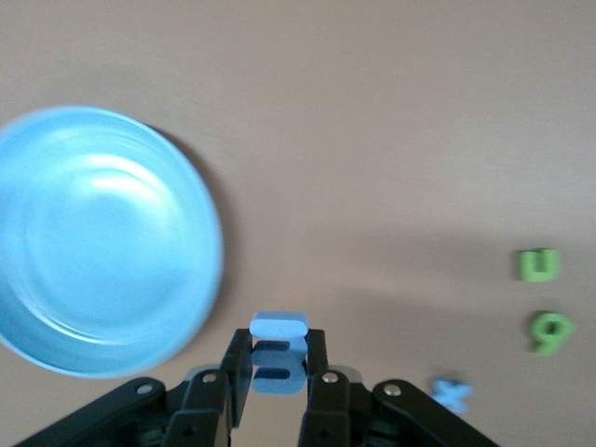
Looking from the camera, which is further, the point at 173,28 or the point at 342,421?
the point at 173,28

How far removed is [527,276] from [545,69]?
15.3cm

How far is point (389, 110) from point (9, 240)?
0.311 metres

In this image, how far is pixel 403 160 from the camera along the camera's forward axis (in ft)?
0.891

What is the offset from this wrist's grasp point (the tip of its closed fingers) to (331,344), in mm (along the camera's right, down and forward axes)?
(34, 30, 122)

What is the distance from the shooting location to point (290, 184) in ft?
0.906

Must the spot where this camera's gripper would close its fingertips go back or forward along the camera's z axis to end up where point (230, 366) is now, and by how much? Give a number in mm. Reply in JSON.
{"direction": "back", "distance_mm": 36}

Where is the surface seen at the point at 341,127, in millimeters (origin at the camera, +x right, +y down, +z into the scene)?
(30, -75, 271)

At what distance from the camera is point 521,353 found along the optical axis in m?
0.283

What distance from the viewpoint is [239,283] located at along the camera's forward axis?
0.284 meters

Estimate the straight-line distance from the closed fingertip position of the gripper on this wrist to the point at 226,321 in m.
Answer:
0.133

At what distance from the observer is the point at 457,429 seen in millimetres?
92

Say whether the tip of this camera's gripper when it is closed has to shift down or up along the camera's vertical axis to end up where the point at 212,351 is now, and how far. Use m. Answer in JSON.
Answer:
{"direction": "down", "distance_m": 0.038}

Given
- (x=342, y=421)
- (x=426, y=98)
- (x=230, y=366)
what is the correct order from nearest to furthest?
(x=342, y=421) → (x=230, y=366) → (x=426, y=98)

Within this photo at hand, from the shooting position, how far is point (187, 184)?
262 millimetres

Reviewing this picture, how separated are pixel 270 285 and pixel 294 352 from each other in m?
0.134

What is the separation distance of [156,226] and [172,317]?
0.070 metres

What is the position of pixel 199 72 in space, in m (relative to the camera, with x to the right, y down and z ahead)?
(-0.076, -0.117, 0.271)

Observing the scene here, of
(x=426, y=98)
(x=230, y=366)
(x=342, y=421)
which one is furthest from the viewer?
(x=426, y=98)

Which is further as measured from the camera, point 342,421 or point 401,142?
point 401,142

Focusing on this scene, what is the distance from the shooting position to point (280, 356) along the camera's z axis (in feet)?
0.499

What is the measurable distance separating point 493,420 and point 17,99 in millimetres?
453

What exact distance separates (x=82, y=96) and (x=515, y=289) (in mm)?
366

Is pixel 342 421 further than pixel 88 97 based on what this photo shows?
No

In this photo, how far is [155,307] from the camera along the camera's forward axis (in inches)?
11.09

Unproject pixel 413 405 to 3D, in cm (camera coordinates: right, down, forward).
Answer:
(3.2, 5.1, 10.2)

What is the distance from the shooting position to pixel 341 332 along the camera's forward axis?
11.25 inches
